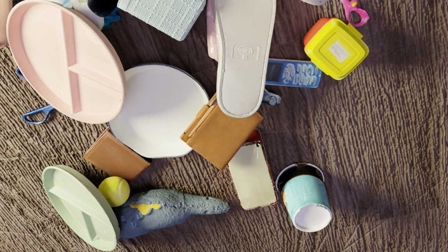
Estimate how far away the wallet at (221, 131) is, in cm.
60.4
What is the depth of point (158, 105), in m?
0.610
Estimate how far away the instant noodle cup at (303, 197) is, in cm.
68.8
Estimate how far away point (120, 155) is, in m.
0.682
